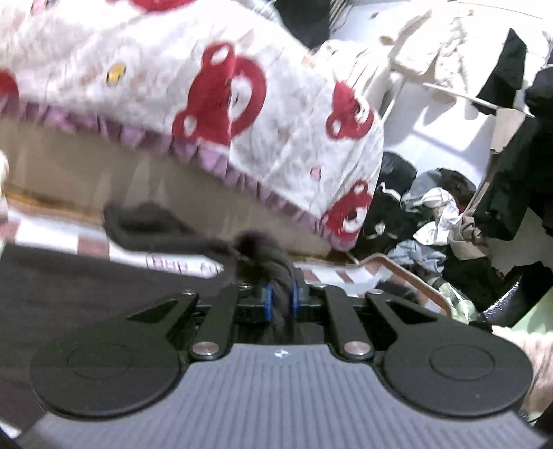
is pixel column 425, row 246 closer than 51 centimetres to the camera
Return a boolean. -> False
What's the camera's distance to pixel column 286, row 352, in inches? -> Its depth is about 2.5 inches.
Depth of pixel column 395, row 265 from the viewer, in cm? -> Around 67.4 centimetres.
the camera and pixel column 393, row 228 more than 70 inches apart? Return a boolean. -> False
